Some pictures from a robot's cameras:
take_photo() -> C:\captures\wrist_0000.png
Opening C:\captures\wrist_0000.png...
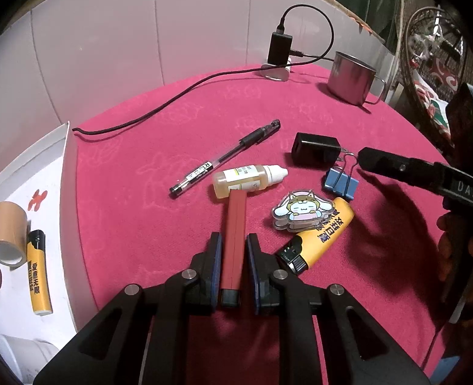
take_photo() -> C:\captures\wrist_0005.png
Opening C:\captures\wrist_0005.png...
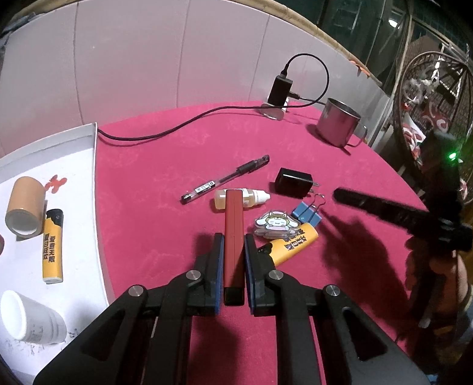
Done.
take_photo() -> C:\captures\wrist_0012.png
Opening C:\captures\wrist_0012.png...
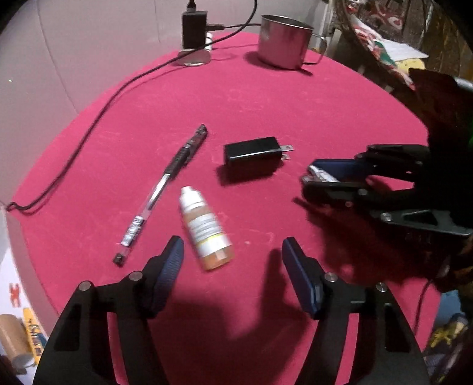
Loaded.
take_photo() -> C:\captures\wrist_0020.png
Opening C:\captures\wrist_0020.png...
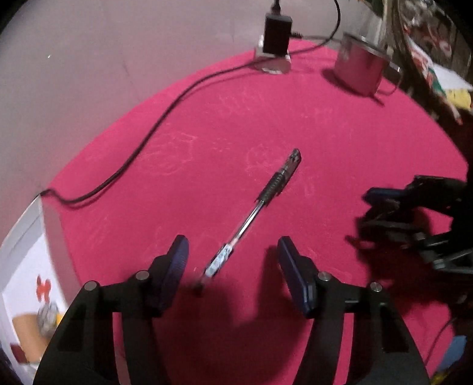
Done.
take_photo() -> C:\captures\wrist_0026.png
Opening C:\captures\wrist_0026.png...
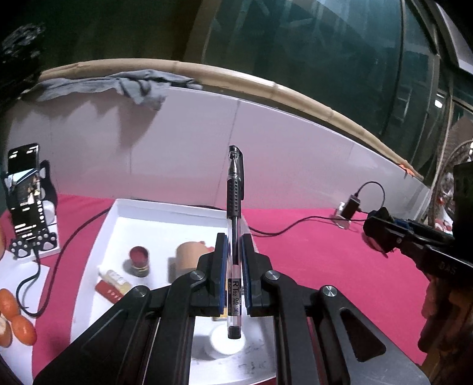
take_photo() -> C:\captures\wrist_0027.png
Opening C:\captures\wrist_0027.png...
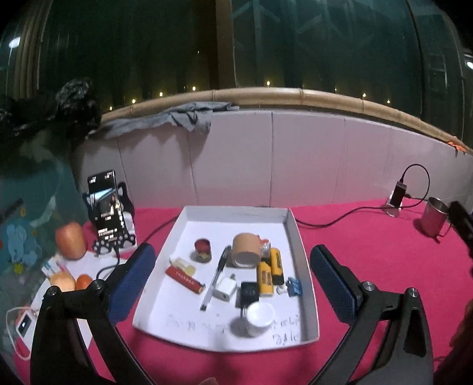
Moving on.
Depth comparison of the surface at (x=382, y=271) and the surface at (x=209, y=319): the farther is the surface at (x=382, y=271).
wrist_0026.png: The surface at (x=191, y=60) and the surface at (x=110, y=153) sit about 0.27m from each other.
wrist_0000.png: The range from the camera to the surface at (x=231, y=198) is 0.13m.
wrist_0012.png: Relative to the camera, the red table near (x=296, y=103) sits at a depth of 0.22m.
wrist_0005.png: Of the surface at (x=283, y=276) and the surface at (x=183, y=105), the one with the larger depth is the surface at (x=183, y=105).
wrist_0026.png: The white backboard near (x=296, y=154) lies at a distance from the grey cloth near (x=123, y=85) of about 0.41m.
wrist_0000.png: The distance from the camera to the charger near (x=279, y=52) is 0.26m.
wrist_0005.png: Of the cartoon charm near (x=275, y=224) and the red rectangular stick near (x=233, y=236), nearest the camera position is the red rectangular stick.
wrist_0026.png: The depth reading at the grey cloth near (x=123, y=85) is 0.24m.
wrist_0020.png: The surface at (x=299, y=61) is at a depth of 0.27m.
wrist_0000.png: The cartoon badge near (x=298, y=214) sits 0.12m from the camera.
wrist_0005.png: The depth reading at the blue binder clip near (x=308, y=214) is 0.20m.
